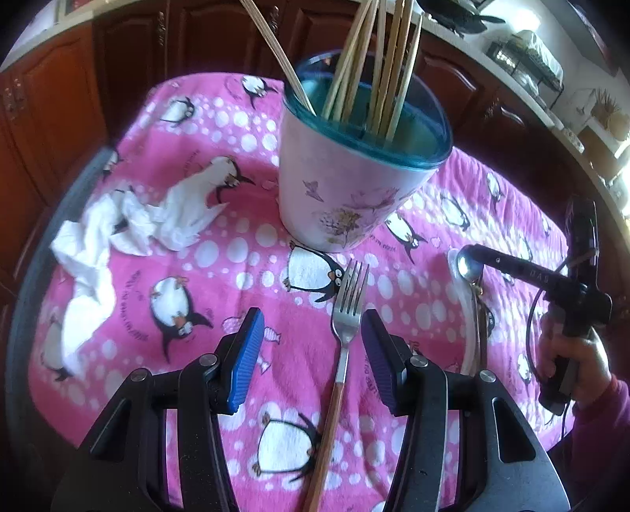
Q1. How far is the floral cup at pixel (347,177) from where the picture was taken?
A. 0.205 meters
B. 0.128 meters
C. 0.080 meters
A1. B

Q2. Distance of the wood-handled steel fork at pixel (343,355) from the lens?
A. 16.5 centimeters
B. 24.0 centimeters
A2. A

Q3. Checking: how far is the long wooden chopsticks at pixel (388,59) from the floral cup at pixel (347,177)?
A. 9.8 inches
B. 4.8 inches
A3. B

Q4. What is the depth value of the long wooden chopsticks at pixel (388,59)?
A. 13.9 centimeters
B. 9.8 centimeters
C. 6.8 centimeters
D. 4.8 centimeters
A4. A

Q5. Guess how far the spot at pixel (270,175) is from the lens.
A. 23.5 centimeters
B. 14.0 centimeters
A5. A

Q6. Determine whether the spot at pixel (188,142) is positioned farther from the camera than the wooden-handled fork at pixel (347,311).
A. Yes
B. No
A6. A

